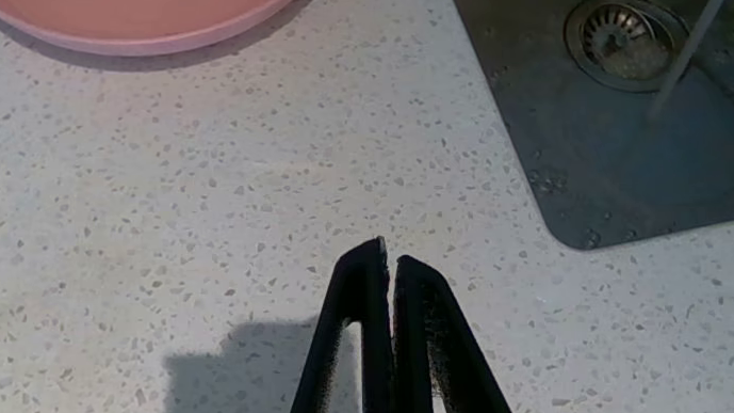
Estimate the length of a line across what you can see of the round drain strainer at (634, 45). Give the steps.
Physical size ~ 10.1 cm
Opposite edges: (572, 11), (669, 65)
Size in pixels = sqrt((669 - 572)**2 + (65 - 11)**2) = 111 px
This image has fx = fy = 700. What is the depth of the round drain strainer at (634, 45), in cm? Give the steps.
Depth = focal length * physical size / size in pixels = 700 * 10.1 / 111 = 63.7 cm
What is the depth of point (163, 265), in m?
0.28
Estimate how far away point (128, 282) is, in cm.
28.1
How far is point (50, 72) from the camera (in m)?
0.32
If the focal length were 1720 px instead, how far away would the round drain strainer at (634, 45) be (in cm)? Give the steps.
Depth = focal length * physical size / size in pixels = 1720 * 10.1 / 111 = 156.5 cm
